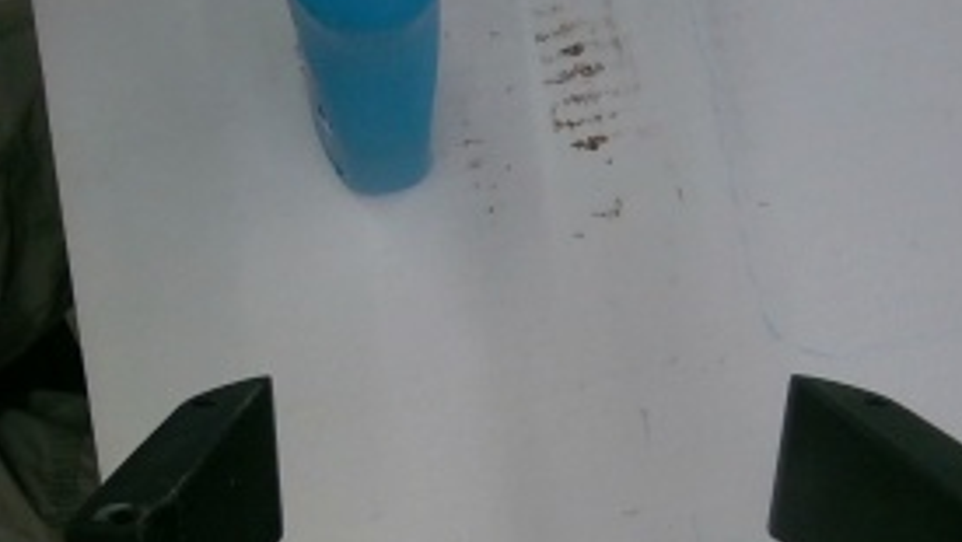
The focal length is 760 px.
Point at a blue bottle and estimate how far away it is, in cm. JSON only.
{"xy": [362, 8], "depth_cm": 20.1}
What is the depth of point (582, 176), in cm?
34.3
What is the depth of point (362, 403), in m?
0.329
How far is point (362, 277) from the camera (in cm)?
33.4
